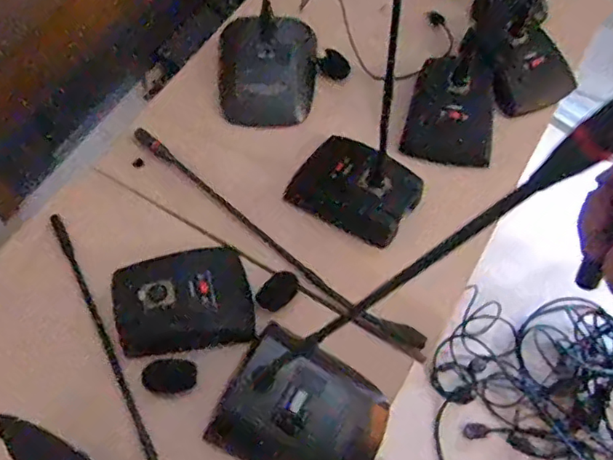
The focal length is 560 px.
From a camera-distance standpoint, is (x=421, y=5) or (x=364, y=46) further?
(x=421, y=5)

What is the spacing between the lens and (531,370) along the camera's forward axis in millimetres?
1264

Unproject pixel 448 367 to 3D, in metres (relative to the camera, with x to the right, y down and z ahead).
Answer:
(0.316, 0.310, 1.261)

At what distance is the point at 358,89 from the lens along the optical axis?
0.718m

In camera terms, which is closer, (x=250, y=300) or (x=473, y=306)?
(x=250, y=300)

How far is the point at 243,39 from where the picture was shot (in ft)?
2.268

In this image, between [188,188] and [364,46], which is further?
[364,46]

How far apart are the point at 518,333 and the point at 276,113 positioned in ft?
2.821

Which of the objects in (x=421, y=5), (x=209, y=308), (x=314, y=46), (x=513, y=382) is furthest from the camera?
(x=513, y=382)

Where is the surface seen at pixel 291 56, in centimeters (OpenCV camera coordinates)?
(-1.9, -21.4, 69.8)

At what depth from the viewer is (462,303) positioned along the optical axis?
1.296 meters

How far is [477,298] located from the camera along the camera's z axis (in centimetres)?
129.1

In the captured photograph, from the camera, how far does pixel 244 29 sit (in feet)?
2.260

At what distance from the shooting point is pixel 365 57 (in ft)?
2.360

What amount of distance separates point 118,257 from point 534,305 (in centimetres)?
98.3

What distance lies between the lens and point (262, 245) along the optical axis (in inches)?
24.08

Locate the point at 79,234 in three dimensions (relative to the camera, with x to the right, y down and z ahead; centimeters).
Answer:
(-25.3, 0.5, 61.1)

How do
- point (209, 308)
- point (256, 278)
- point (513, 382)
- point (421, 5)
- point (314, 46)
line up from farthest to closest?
point (513, 382)
point (421, 5)
point (314, 46)
point (256, 278)
point (209, 308)

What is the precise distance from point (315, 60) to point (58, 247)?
0.383 m

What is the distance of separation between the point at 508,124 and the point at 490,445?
778mm

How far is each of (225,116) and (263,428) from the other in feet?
1.272

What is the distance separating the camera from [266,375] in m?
0.510

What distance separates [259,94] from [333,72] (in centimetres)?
9.9
